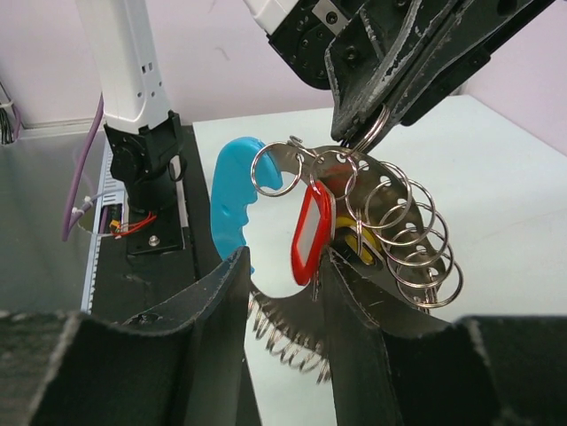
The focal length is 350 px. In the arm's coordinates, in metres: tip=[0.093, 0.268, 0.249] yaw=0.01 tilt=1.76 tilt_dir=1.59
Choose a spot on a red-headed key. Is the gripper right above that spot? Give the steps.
Red-headed key: pixel (315, 224)
Going straight down, the gripper lands: below the image
Error right in the image: about 0.012 m
Error up in the image: about -0.002 m
Image right, in the arm's axes = (cos(yaw), sin(yaw)) = (cos(0.01), sin(0.01)) = (1.000, 0.010)
Image up, in the arm's axes = (-sin(yaw), cos(yaw)) = (-0.010, 1.000)
Move = error right * image right + error up * image up = 0.012 * (1.000, 0.010) + (-0.002) * (-0.010, 1.000) = (0.012, -0.002) m
New position = tip + move = (0.093, 0.268) + (0.012, -0.002) = (0.105, 0.266) m
Distance to move = sqrt(0.012^2 + (-0.002)^2) = 0.012 m
Lined up (within 0.02 m)? 0.012 < 0.02, so yes
